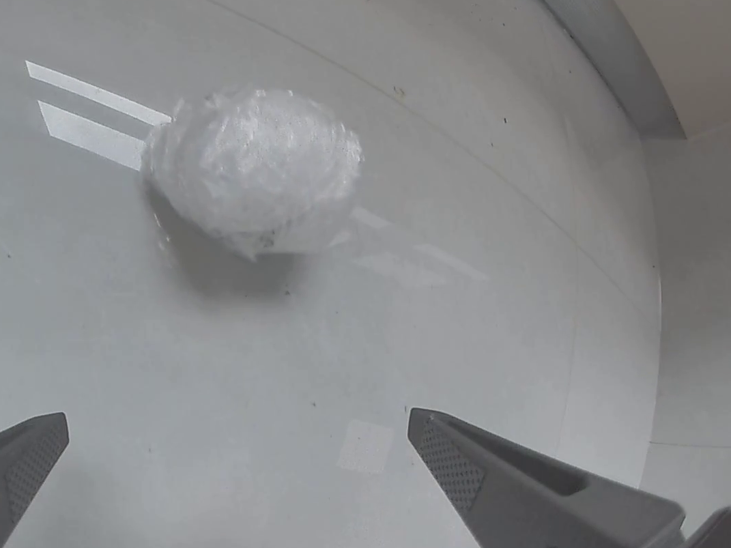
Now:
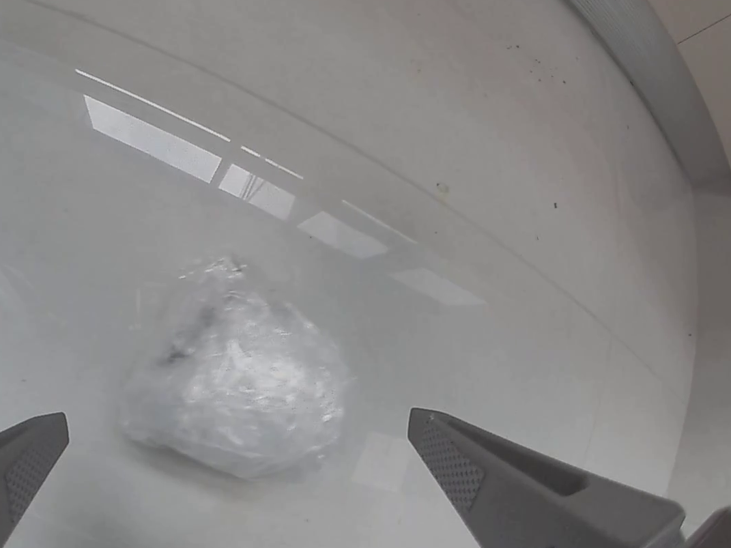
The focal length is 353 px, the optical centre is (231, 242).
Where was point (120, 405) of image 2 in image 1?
[113, 277]
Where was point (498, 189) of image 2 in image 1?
[451, 99]
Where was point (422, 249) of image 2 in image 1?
[389, 139]
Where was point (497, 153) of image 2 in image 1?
[446, 70]
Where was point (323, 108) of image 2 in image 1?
[286, 21]
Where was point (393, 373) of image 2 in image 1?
[379, 248]
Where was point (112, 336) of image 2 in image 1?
[103, 206]
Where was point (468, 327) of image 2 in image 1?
[441, 213]
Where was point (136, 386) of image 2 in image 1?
[129, 256]
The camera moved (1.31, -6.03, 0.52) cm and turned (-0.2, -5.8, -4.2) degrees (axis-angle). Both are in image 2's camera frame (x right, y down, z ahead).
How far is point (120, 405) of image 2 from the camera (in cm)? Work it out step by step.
In image 1: (113, 277)
Lens distortion: too large to triangulate
Depth by eye: about 14.3 cm
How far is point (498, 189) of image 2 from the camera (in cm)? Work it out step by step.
In image 1: (451, 99)
Lens distortion: too large to triangulate
Depth by eye: about 21.2 cm
